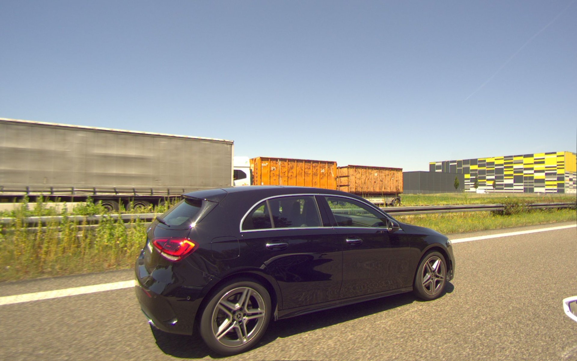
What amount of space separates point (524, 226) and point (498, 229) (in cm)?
183

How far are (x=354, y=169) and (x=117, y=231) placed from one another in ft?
81.9

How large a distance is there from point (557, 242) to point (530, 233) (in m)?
1.39

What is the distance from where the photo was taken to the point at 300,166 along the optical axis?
23.1 meters

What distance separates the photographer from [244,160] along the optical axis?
54.1 feet

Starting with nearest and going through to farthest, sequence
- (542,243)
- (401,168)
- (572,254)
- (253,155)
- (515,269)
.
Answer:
(515,269), (572,254), (542,243), (253,155), (401,168)

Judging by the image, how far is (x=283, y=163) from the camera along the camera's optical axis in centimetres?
2242

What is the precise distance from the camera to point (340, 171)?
82.7 ft

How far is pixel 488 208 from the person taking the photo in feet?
46.5

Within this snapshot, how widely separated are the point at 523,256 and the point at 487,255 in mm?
852

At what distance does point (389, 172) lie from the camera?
2849 cm

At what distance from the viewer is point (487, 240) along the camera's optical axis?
815 centimetres

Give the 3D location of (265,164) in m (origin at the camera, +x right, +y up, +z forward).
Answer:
(-1.85, 1.28, 21.58)

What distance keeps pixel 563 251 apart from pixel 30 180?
1762 cm

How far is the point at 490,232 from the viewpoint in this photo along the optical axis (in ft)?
31.7

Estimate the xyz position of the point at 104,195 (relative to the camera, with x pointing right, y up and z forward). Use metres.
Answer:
(-8.40, -0.55, 13.33)

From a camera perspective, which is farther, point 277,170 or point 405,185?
point 405,185

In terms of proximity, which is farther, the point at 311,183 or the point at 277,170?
the point at 311,183

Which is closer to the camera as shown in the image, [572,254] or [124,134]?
[572,254]

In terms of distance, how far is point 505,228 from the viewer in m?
10.6

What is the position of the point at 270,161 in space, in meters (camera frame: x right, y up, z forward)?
(-1.55, 1.54, 22.84)

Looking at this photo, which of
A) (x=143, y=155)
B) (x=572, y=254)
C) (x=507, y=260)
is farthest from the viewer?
(x=143, y=155)

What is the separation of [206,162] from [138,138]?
3.27 metres
